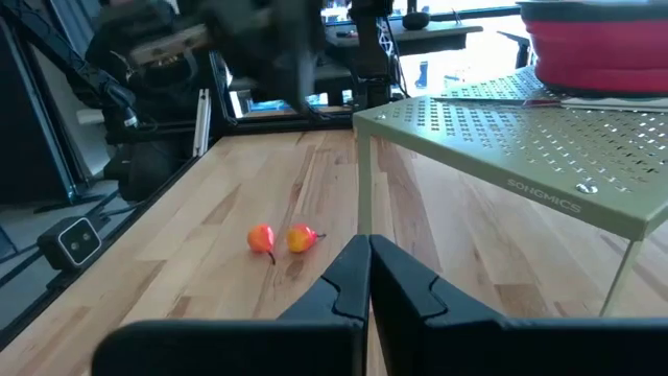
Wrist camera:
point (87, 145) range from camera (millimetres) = 2536
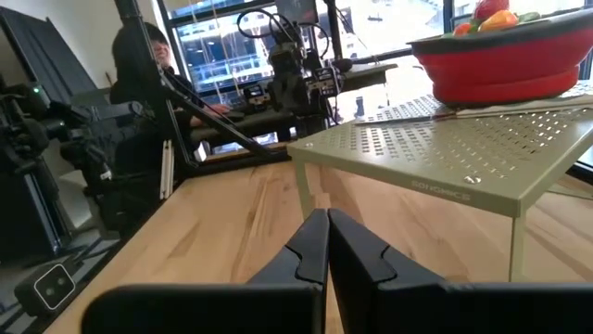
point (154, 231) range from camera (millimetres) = 542
